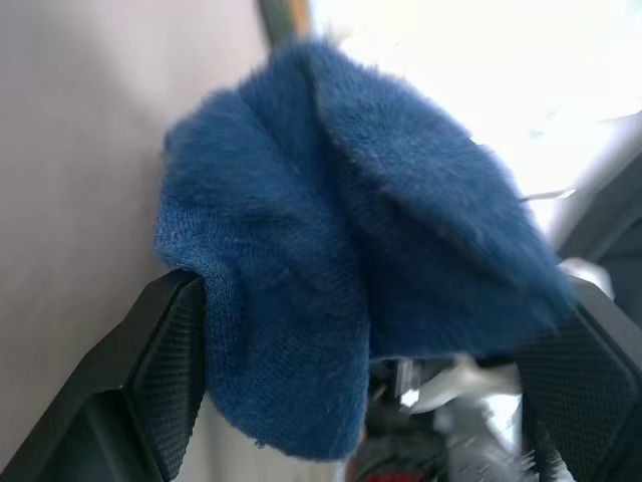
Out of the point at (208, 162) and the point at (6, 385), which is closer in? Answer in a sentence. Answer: That's the point at (6, 385).
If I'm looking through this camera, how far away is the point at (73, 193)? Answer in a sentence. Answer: The point at (73, 193) sits about 87mm away.
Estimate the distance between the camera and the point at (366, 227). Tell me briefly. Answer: Roughly 79mm.
